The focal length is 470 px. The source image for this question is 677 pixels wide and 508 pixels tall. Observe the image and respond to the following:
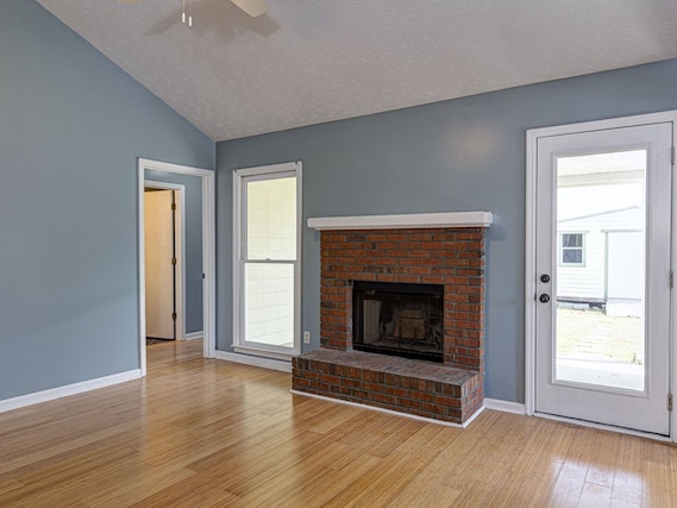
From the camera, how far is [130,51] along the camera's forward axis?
411 cm

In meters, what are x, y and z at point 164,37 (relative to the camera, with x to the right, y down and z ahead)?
(-1.43, -1.78, 3.85)

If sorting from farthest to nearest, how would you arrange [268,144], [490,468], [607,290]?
[268,144]
[607,290]
[490,468]

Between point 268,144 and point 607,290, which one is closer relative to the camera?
point 607,290

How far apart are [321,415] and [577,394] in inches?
72.7

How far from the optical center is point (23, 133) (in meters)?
3.70

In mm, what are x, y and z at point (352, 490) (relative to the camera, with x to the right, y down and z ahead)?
(73, 1226, 2444)

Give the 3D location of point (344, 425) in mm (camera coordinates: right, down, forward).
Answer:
(42, 1217, 3352)

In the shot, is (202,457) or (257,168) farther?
(257,168)

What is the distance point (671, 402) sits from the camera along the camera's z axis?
3058 millimetres

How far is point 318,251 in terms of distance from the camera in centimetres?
461

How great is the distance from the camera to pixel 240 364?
5.12 metres

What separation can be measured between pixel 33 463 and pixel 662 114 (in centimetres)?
441

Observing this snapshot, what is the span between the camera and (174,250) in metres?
6.38

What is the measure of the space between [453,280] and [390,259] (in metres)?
0.58

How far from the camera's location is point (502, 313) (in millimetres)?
3661

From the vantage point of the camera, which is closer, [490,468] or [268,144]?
[490,468]

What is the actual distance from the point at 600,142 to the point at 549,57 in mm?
679

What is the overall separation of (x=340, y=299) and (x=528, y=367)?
1690mm

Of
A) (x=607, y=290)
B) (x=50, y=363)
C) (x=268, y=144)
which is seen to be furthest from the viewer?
(x=268, y=144)

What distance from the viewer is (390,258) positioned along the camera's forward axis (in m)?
4.07

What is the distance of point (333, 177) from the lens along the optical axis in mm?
4519

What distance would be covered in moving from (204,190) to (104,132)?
4.38 feet
